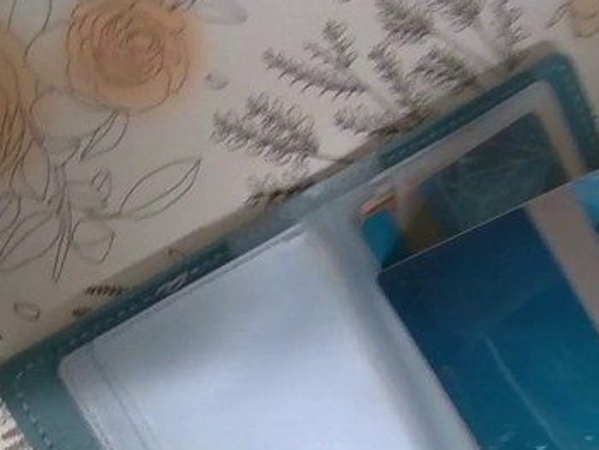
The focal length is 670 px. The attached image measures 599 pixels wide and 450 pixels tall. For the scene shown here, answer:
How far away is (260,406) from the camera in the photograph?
0.155 meters

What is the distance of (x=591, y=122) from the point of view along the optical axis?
0.184m

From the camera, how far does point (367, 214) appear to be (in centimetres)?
15.6

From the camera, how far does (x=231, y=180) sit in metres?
0.154

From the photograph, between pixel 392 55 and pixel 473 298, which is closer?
pixel 473 298

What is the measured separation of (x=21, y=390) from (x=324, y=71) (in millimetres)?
100

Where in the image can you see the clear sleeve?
(247, 378)

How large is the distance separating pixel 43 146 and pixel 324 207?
6.5cm

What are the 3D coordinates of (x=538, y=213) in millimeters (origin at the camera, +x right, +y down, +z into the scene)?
(47, -2, 135)

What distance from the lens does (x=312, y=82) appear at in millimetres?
161

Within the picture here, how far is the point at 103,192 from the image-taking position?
14.4 cm

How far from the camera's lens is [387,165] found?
0.528 ft

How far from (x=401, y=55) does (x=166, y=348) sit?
90 mm

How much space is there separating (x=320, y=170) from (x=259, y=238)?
0.022 metres

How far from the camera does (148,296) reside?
14.7cm

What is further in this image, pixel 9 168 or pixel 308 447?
pixel 308 447

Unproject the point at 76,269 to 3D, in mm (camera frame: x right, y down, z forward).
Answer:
(-49, 10, 142)
